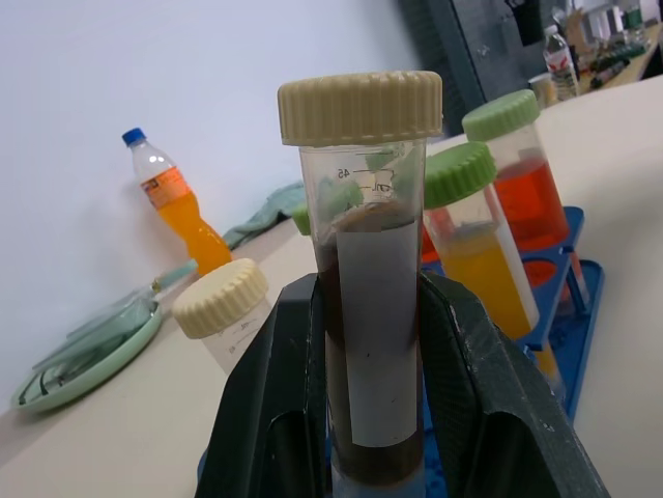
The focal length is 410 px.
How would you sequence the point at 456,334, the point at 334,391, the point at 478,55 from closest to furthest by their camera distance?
the point at 456,334 → the point at 334,391 → the point at 478,55

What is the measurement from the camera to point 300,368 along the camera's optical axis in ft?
0.215

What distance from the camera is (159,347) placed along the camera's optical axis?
1.575 ft

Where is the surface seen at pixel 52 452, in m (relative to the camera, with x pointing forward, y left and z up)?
(0.361, 0.249, -0.180)

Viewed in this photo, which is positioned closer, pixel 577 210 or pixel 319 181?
pixel 319 181

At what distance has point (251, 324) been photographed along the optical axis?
140mm

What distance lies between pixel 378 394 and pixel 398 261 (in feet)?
0.105

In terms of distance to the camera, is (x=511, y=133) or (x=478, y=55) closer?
(x=511, y=133)

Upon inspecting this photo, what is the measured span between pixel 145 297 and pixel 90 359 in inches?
3.71

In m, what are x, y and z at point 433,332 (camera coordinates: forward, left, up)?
(0.082, -0.020, -0.016)

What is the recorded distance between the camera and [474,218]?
0.474 feet

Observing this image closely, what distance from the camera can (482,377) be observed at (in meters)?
0.061

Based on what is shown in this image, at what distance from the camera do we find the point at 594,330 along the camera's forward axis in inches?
7.96

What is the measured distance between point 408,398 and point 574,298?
0.152m

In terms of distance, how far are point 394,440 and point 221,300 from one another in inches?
2.77

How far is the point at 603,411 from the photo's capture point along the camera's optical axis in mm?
164

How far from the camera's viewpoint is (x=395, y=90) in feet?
0.230

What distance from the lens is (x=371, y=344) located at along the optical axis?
8.9cm

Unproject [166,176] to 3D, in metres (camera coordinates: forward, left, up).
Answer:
(0.602, 0.243, 0.110)

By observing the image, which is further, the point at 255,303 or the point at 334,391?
the point at 255,303

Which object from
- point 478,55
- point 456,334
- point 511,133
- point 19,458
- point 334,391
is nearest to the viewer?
point 456,334

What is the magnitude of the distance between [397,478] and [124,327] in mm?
459
